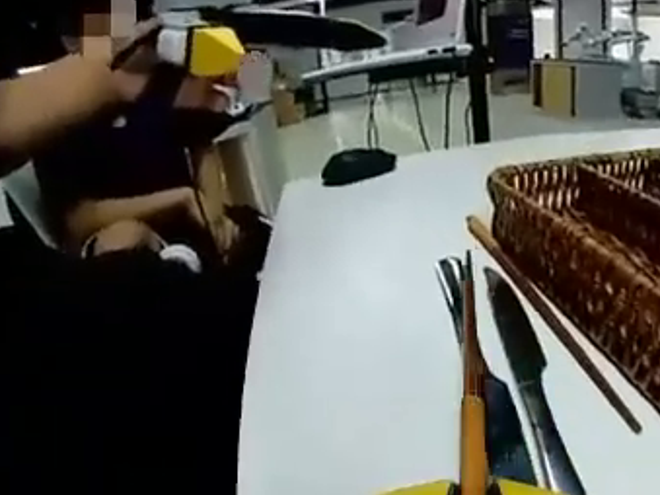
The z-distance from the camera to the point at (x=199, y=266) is 31.3 inches.
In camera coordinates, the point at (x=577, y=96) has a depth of 159.4 inches.
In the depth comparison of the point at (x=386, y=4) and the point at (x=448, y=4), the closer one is the point at (x=448, y=4).
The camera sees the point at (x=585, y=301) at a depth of 6.9 inches.
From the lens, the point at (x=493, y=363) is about 7.2 inches away.
